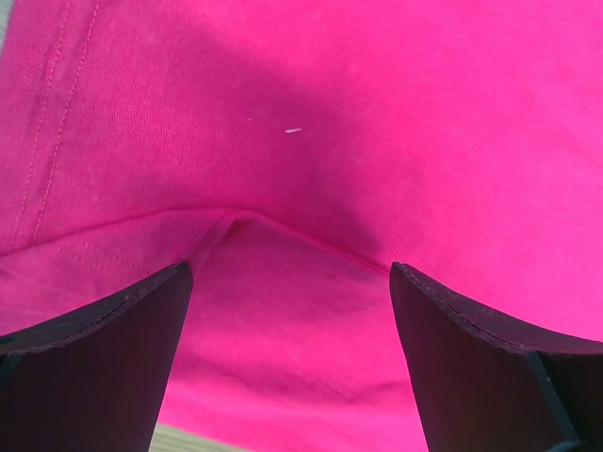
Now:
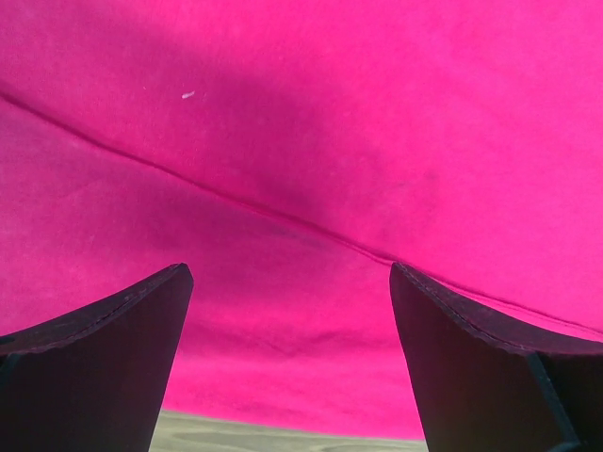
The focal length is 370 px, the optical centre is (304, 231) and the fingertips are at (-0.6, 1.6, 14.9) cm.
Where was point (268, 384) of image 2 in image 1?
[322, 428]
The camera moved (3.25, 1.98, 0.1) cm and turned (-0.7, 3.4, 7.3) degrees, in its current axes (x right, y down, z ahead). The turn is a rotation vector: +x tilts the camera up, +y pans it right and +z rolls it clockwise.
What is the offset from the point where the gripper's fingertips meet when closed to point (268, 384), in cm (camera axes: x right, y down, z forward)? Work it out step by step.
In image 1: (322, 428)
Lens distortion: small
Without the rotation = (322, 428) rotated by (0.7, -3.4, -7.3) degrees = (324, 419)
Disparity in x = 324 - 268 = 56 px
Pixels from centre = 324 - 304 = 20 px
Depth = (focal length * move right - pixels from centre * move ahead) / disparity = (370 * 3.25 - 20 * 0.1) / 56 = (1202.5 - 2) / 56 = 1200.5 / 56 = 21.4 cm
Right of the camera = (x - centre x) * depth / focal length = (268 - 304) * 21.4 / 370 = -2.1 cm
Down from the camera = (y - centre y) * depth / focal length = (384 - 231) * 21.4 / 370 = 8.8 cm
From the fingertips = (right, down, depth) - fingertips = (-2.1, 8.8, 21.4) - (-0.6, 1.6, 14.9) = (-1.5, 7.2, 6.5) cm
Between the fingers? no
